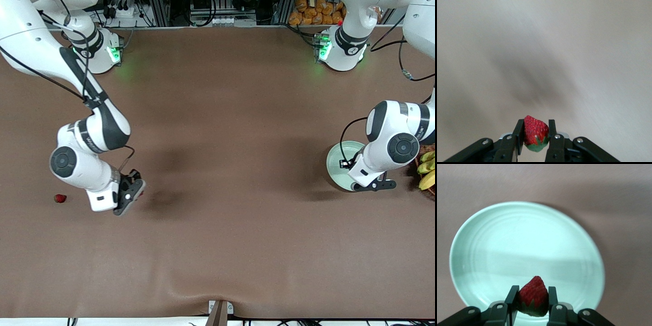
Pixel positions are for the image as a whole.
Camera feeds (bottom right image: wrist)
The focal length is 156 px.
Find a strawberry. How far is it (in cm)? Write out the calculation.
Location: (533, 299)
Opposite edges: (533, 277), (533, 315)
Apparent size = 315 − 277 = 38 px
Real size ≈ 3.4 cm
Depth = focal length × real size / apparent size = 156 × 3.4 / 38 = 14.0 cm
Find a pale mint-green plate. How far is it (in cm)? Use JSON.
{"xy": [493, 247], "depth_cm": 21.2}
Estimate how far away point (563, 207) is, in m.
0.184
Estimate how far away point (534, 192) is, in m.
0.183
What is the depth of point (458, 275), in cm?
21.4
